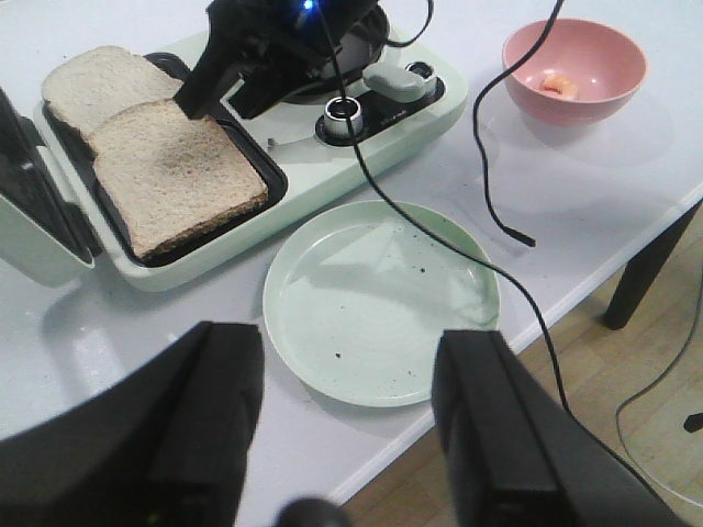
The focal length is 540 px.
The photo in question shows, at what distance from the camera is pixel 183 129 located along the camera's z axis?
0.454m

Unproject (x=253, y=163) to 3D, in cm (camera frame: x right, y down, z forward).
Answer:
(-8.3, -6.6, 45.7)

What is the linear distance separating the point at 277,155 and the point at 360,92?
4.20 inches

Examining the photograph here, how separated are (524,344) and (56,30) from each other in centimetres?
66.3

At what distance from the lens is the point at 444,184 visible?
1.688 ft

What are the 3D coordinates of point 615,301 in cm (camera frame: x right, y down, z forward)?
(54.5, 12.5, 112.9)

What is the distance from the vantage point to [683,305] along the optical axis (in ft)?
4.016

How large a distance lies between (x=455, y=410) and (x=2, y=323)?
0.464 m

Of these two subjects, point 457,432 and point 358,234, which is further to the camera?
point 358,234

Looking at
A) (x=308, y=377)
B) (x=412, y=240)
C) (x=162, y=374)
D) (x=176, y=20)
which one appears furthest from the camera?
(x=176, y=20)

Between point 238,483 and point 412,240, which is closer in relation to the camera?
point 238,483

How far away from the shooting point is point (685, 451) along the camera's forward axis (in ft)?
3.453

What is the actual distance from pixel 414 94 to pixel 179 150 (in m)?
0.196

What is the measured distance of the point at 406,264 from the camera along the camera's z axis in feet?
1.498

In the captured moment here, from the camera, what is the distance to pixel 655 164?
1.699 ft

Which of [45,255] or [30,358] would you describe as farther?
[30,358]

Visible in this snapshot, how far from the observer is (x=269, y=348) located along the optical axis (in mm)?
423

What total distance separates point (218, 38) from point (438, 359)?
0.287m

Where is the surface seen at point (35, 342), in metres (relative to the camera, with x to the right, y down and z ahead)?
(-0.252, 0.080, 0.435)

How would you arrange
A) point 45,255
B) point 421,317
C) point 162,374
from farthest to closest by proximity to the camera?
point 421,317, point 45,255, point 162,374

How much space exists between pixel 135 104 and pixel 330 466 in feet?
1.106

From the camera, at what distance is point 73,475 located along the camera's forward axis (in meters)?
0.066

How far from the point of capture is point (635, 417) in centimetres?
109.0
